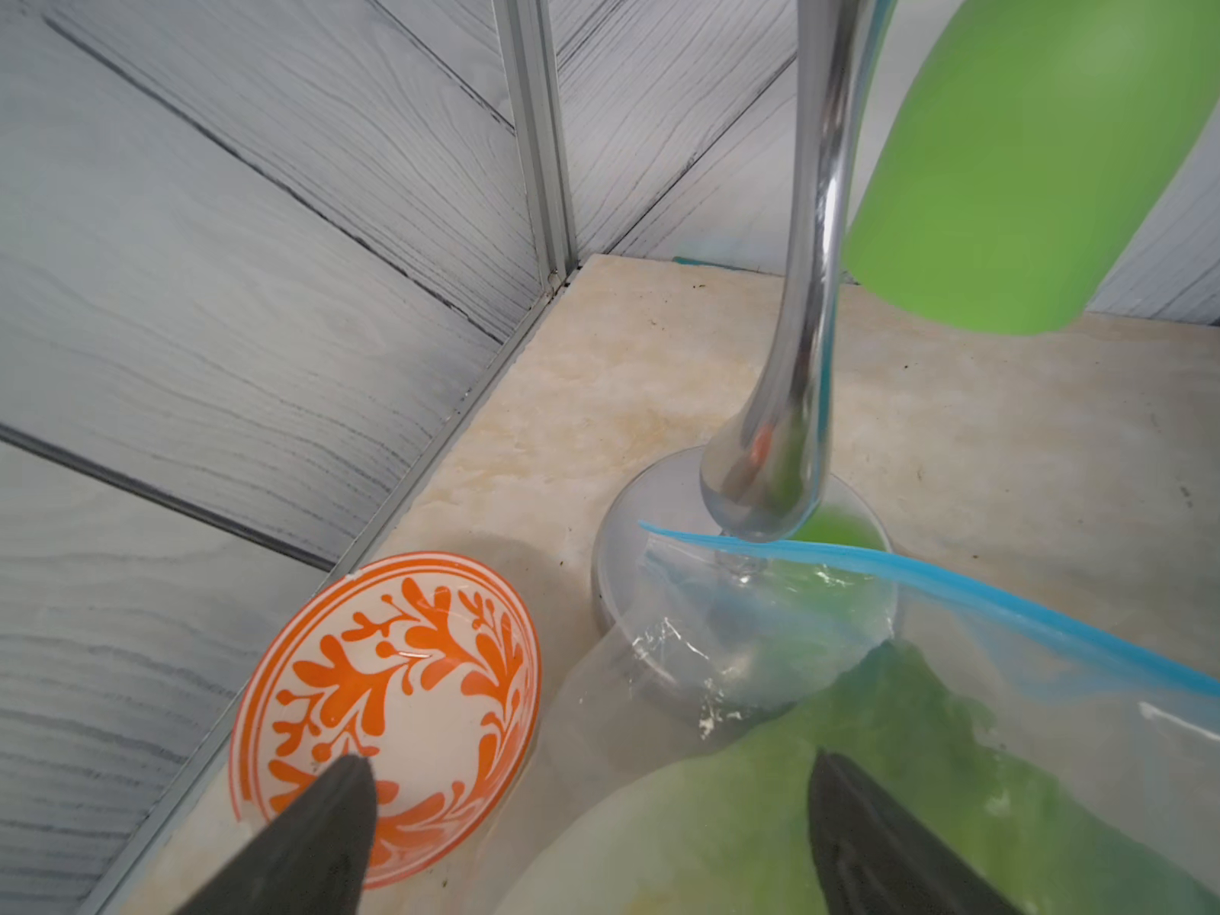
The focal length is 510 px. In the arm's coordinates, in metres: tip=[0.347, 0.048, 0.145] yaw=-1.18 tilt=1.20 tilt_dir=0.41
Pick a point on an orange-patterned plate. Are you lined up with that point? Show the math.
Orange-patterned plate: pixel (383, 704)
Spot straight below the gripper: (605, 876)
Gap right in the image ≈ -0.093 m
Gap up in the image ≈ 0.056 m
Image right, in the arm's axes = (cos(yaw), sin(yaw)) = (cos(-1.18), sin(-1.18)) = (0.381, -0.925)
Image up, in the arm's axes = (-sin(yaw), cos(yaw)) = (0.925, 0.381)
Move = gap right × image right + gap up × image up = -0.093 × (0.381, -0.925) + 0.056 × (0.925, 0.381) = (0.016, 0.107) m
New position = tip + move = (0.347, 0.048) + (0.016, 0.107) = (0.363, 0.155) m
Distance to move = √(0.016² + 0.107²) = 0.108 m
Lined up (within 0.02 m)? 0.108 ≥ 0.02, so no
